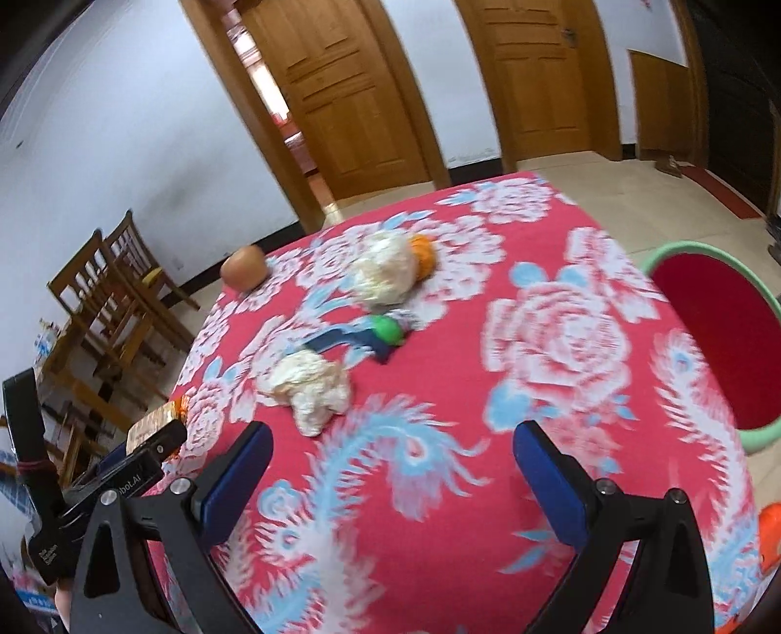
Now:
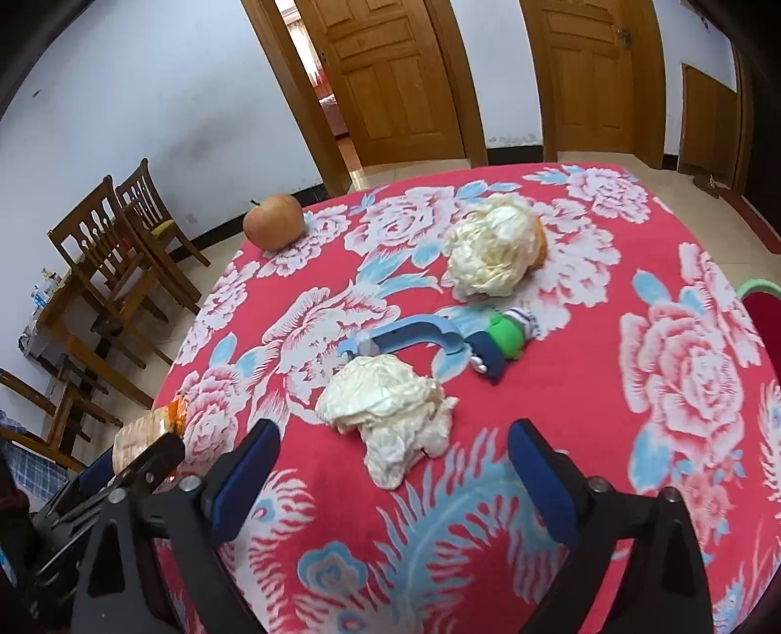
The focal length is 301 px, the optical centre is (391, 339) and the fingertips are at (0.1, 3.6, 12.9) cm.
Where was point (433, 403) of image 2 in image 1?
[332, 376]
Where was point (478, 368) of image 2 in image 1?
[371, 354]
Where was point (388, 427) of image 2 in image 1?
[302, 391]
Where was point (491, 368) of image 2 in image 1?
[378, 353]
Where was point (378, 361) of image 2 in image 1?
[300, 354]
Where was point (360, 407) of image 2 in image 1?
[284, 379]
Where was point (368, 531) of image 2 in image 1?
[300, 469]
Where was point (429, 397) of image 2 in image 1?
[327, 371]
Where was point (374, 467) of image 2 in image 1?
[300, 421]
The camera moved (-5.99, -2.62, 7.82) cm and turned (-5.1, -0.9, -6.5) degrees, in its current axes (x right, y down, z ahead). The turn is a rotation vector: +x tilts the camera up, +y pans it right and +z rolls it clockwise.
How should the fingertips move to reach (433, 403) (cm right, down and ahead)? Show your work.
In image 1: (332, 376)
Lens distortion: small
Corrected for the turn = (332, 376) rotated by (5.1, 0.9, 6.5) degrees = (335, 342)
Parallax in x = 335 − 433 = -98 px
Pixels from centre = 335 − 391 = -56 px
Depth = (focal length × move right − pixels from centre × move ahead) ÷ parallax = (301 × (-5.99) − (-56) × 7.82) ÷ (-98) = (-1802.99 − (-437.92)) ÷ (-98) = -1365.07 ÷ (-98) = 13.9 cm
Right of the camera ≈ 2.0 cm
Down from the camera ≈ 3.1 cm
Offset = (right, down, depth) − fingertips = (2.0, 3.1, 13.9) − (0.1, 3.6, 12.9) = (1.9, -0.5, 1.0) cm
Between the fingers? maybe
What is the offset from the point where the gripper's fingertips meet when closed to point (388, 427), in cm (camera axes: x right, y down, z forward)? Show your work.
In image 1: (302, 391)
Lens distortion: small
Corrected for the turn = (302, 391) rotated by (5.1, 0.9, 6.5) degrees = (304, 354)
Parallax in x = 304 − 388 = -84 px
Pixels from centre = 304 − 391 = -87 px
Depth = (focal length × move right − pixels from centre × move ahead) ÷ parallax = (301 × (-5.99) − (-87) × 7.82) ÷ (-84) = (-1802.99 − (-680.34)) ÷ (-84) = -1122.65 ÷ (-84) = 13.4 cm
Right of the camera = (x − centre x) × depth ÷ focal length = (388 − 391) × 13.4 ÷ 301 = -0.1 cm
Down from the camera = (y − centre y) × depth ÷ focal length = (427 − 339) × 13.4 ÷ 301 = 3.9 cm
Offset = (right, down, depth) − fingertips = (-0.1, 3.9, 13.4) − (0.1, 3.6, 12.9) = (-0.2, 0.3, 0.5) cm
Between the fingers? yes
